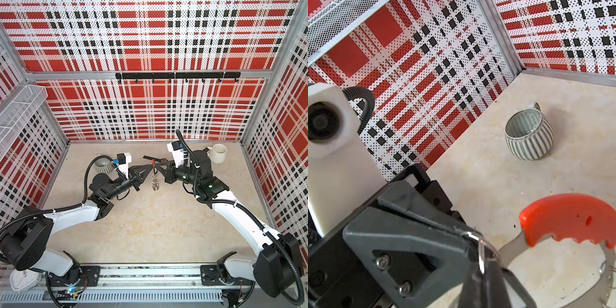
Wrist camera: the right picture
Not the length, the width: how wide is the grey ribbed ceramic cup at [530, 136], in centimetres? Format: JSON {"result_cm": 9.6}
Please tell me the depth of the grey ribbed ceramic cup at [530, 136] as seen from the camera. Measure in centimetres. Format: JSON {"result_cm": 48.6}
